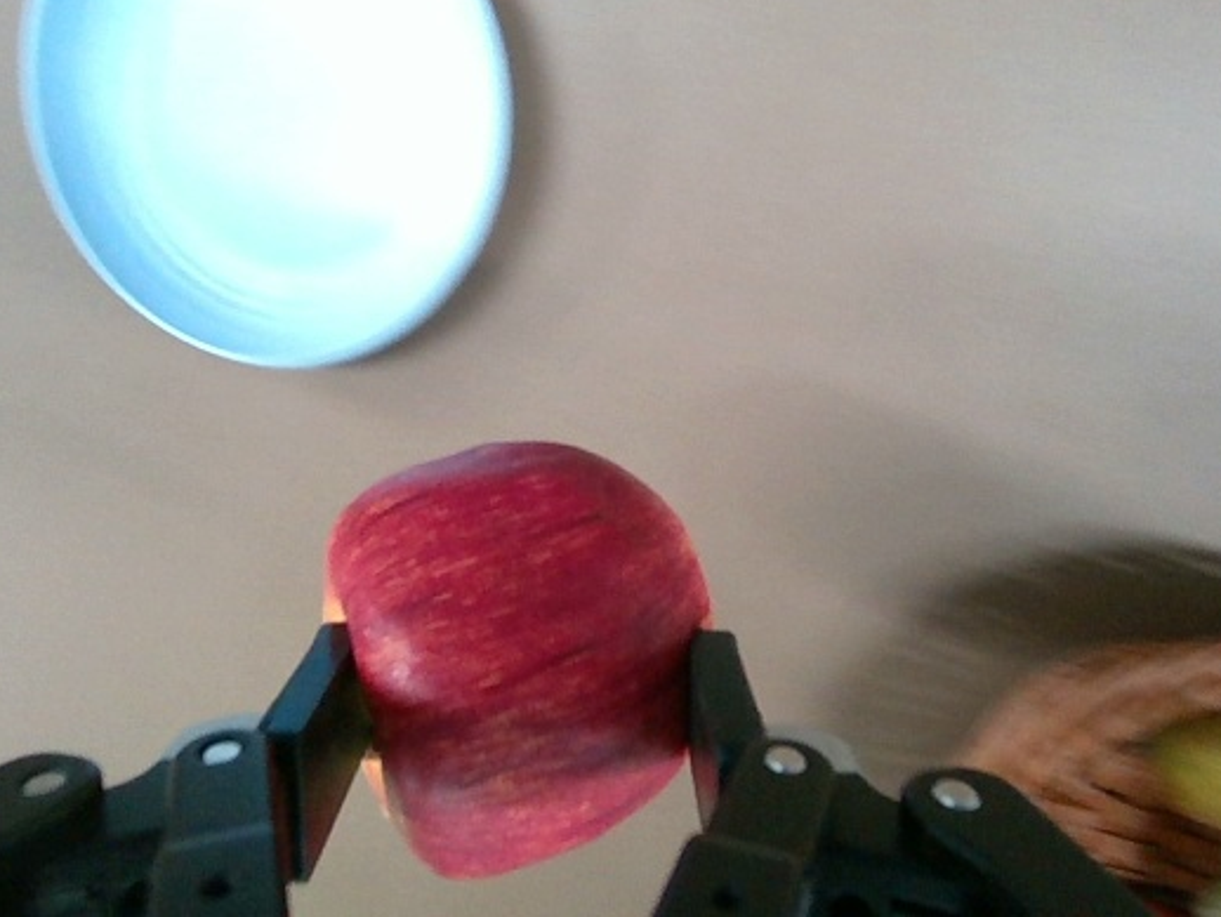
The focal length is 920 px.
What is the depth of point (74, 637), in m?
0.460
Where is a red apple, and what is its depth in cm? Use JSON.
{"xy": [519, 647], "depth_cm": 13.0}
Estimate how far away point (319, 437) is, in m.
0.400
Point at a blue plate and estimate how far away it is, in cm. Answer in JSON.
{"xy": [272, 93], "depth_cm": 35.7}
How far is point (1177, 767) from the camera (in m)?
0.298
